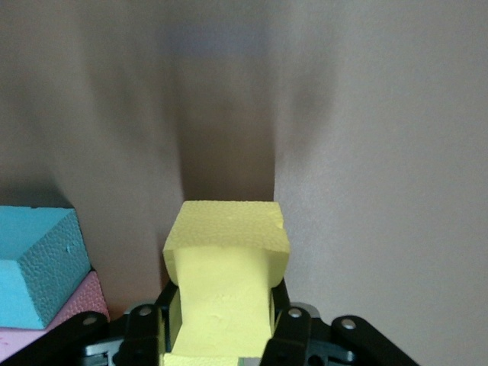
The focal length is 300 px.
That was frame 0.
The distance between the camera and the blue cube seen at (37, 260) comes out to 18.6 cm.
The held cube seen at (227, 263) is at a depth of 13.2 cm.
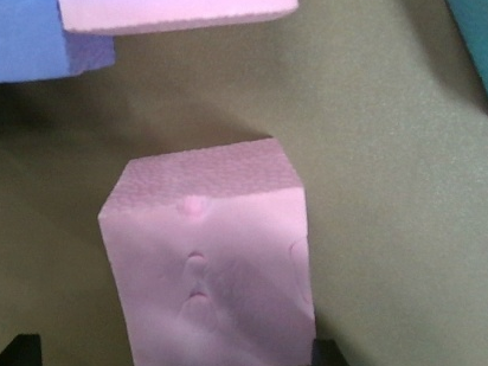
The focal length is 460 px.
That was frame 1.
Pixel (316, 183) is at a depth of 19.2 cm.
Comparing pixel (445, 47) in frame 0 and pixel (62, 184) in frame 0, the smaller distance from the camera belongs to pixel (445, 47) in frame 0.
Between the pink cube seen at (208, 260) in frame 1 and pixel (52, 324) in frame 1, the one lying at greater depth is pixel (52, 324) in frame 1.
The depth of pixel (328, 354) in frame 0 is 10.4 cm.
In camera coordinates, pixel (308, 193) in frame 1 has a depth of 19.4 cm.
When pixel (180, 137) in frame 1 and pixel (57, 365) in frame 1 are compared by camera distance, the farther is pixel (57, 365) in frame 1.
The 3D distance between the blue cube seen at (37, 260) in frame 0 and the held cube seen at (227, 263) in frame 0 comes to 13.6 cm.
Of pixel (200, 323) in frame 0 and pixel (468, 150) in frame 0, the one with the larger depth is pixel (468, 150) in frame 0.
